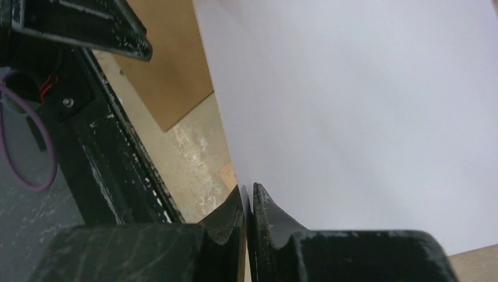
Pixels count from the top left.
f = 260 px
For the fingers to line up with the plain brown backing board at (170, 79), the hand should shift four inches left.
Looking down the gripper's axis, the fingertips are behind the plain brown backing board at (170, 79) by eight inches.
